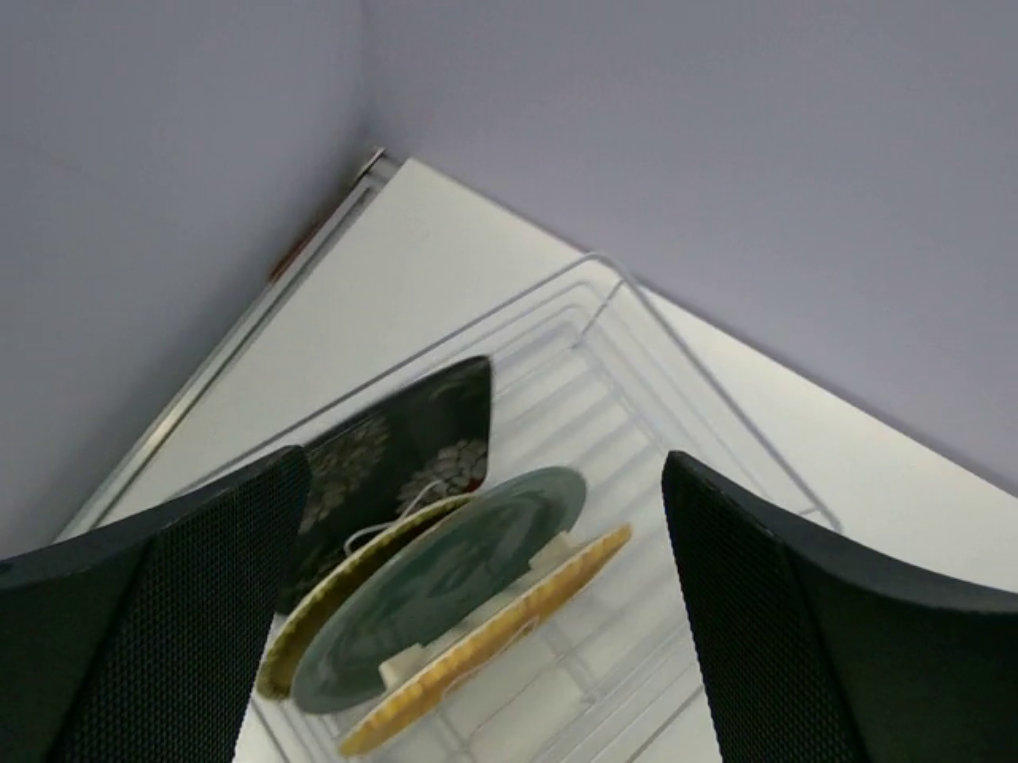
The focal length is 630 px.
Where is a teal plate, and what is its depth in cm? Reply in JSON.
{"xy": [465, 560], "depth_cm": 39.6}
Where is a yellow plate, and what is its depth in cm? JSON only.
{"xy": [442, 674], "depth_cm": 29.9}
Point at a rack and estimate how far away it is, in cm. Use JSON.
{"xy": [602, 390], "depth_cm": 60.6}
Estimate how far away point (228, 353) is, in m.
0.569
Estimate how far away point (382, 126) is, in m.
0.661
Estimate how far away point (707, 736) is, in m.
0.499
